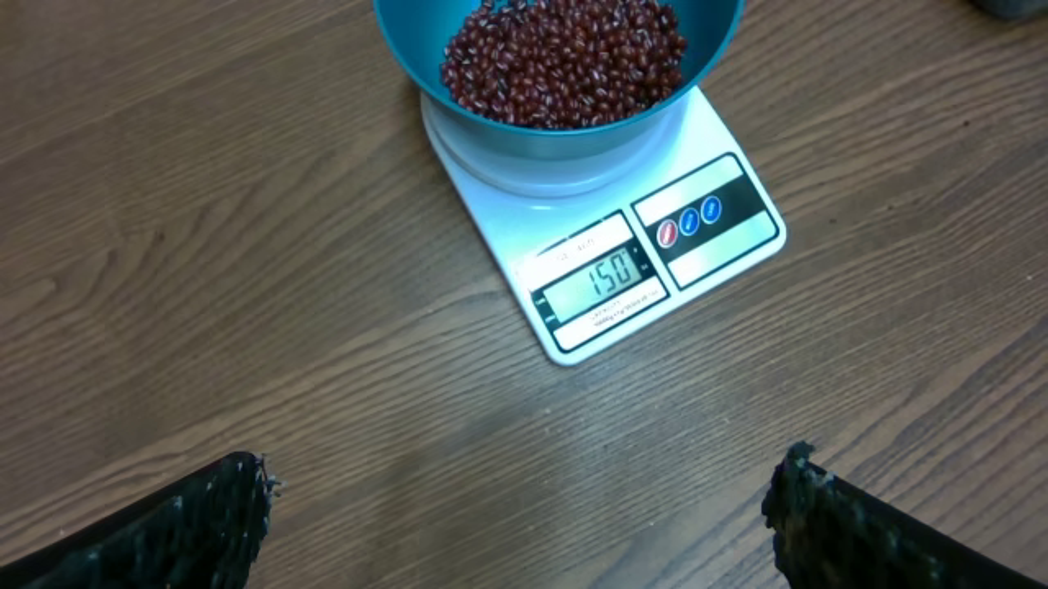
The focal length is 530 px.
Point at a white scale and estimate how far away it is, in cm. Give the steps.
Position in the image: (624, 228)
Edges: (485, 238), (714, 112)
Size in pixels = √((714 − 485)² + (238 − 112)²) = 261 px
True size ≈ 15.1 cm
Distance = focal length × true size ÷ size in pixels = 530 × 15.1 ÷ 261 = 30.7 cm
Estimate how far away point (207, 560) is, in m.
0.082
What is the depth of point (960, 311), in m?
0.300
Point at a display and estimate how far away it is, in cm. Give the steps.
Position in the image: (609, 275)
Edges: (552, 306), (632, 262)
Size in pixels = √((632 − 552)² + (306 − 262)²) = 91 px
True size ≈ 5.1 cm
Distance = focal length × true size ÷ size in pixels = 530 × 5.1 ÷ 91 = 29.7 cm
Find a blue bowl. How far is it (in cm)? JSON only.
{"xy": [420, 23], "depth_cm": 26.7}
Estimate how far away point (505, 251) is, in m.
0.294
